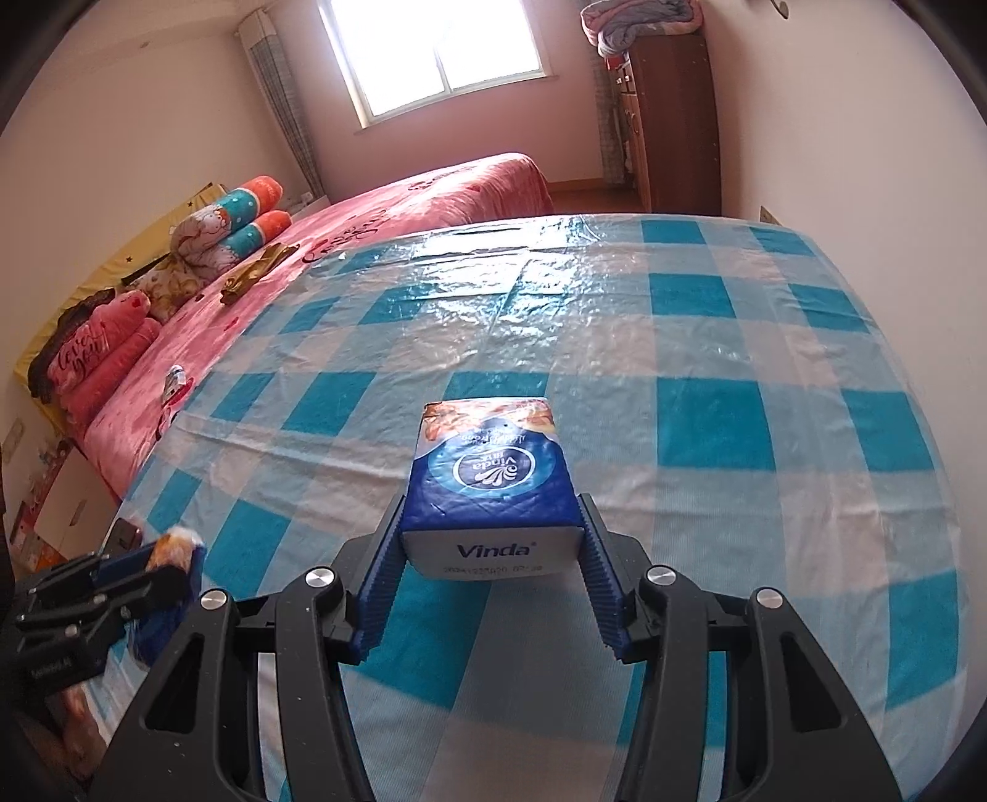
<question>How much is the width of the blue Vinda tissue pack, in mm? Answer in JSON.</question>
<answer>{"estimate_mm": 50}</answer>
